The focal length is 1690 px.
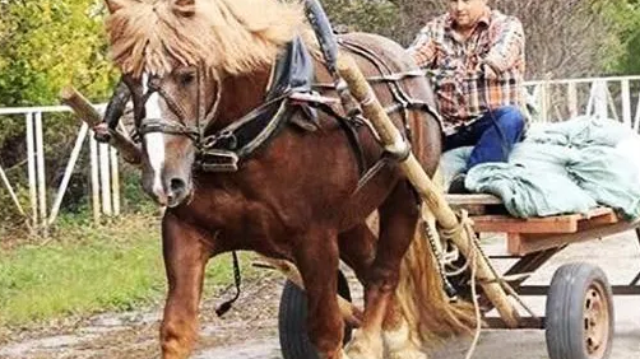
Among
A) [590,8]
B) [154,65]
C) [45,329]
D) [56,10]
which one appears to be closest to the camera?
[154,65]

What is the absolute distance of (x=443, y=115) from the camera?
8787mm

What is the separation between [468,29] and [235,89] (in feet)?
8.36

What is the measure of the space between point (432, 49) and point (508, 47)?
0.47 metres

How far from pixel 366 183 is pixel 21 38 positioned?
10.3 meters

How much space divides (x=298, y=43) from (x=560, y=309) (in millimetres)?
2144

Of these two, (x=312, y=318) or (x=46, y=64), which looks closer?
(x=312, y=318)

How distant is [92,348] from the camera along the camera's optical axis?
408 inches

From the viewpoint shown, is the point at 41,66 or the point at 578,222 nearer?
the point at 578,222

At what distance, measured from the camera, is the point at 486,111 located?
28.3ft

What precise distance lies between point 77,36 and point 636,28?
15.6 m

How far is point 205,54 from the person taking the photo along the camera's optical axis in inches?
236

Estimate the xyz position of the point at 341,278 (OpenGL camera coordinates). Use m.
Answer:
(0.11, -0.52, -8.82)

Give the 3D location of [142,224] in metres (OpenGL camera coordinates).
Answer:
(-1.89, -0.48, -18.01)

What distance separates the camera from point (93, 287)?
12921 mm

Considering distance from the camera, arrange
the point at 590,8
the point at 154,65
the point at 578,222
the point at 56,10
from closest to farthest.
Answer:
the point at 154,65, the point at 578,222, the point at 56,10, the point at 590,8

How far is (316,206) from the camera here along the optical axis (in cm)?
665

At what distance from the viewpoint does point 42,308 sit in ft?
39.0

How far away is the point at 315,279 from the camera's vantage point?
6.68 metres

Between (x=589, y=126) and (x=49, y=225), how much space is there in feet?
30.2

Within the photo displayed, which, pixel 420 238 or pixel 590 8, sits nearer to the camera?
pixel 420 238

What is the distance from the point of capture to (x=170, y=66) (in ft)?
19.3

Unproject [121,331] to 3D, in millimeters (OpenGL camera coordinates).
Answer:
(-1297, -998, -11093)
